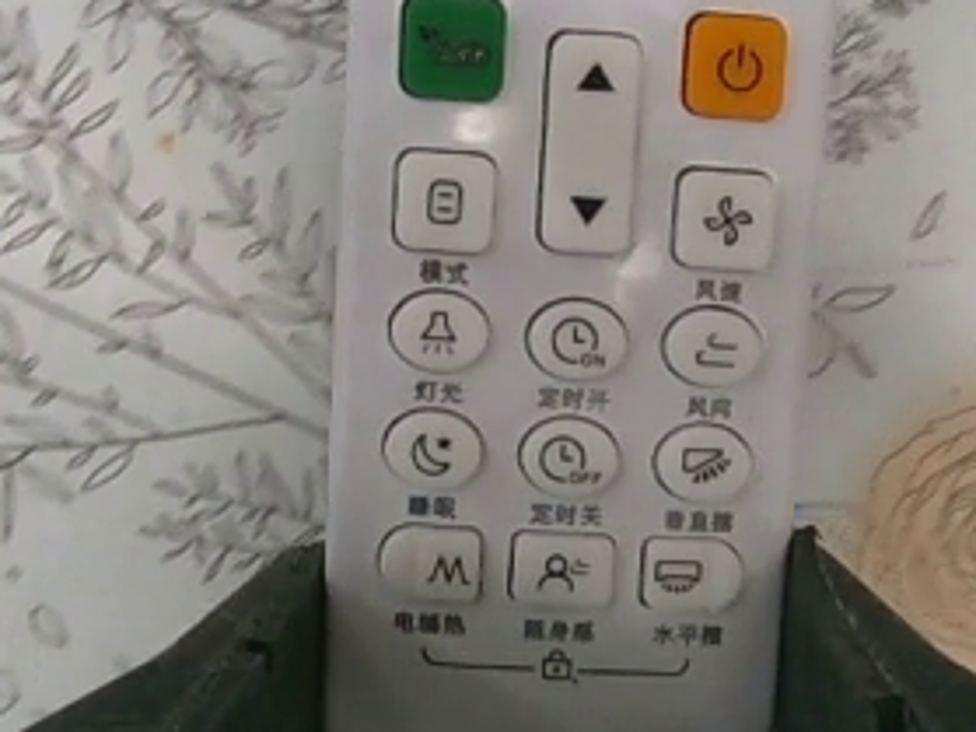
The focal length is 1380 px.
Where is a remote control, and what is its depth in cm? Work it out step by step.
Pixel: (578, 141)
Endpoints: (343, 173), (811, 200)
Apparent size = sqrt((811 - 343)^2 + (200 - 173)^2) = 469 px
Real size ≈ 4.4 cm
Depth = focal length * real size / apparent size = 1380 * 4.4 / 469 = 12.9 cm
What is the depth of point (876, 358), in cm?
17.2
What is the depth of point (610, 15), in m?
0.126
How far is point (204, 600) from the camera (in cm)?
18.3
